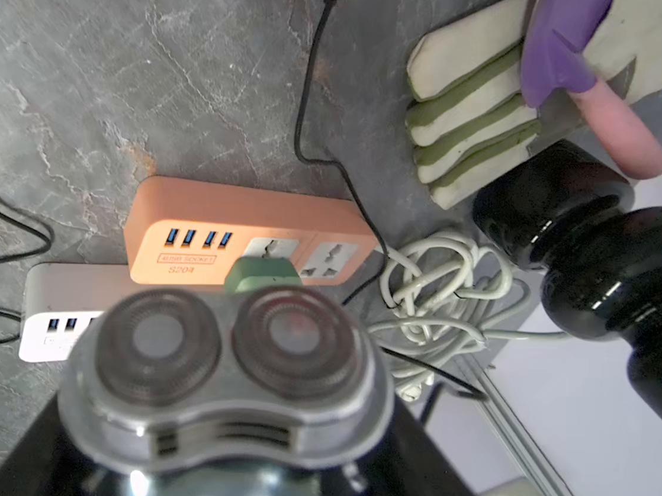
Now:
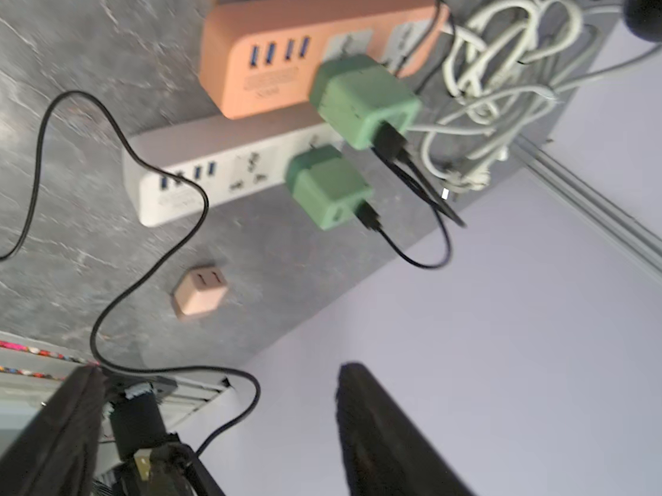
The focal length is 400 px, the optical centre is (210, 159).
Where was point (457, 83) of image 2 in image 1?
[392, 297]
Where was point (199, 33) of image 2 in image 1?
[132, 193]
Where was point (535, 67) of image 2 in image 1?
[469, 305]
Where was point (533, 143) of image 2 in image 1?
[474, 365]
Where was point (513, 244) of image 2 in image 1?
hidden
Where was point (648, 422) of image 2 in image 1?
out of view
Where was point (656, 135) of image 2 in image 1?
[590, 401]
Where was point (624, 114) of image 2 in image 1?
[562, 368]
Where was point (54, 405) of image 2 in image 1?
on the gripper
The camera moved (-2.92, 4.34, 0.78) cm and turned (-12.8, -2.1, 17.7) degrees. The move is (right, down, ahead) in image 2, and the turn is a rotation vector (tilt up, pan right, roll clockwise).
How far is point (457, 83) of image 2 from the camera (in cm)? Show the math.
Same point in image 1: (392, 297)
Lens distortion: small, but non-square pixels can throw off triangulation
Estimated depth ≈ 37.2 cm
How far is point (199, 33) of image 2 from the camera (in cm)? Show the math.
Same point in image 1: (132, 193)
Lens distortion: small, but non-square pixels can throw off triangulation
Estimated depth ≈ 21.4 cm
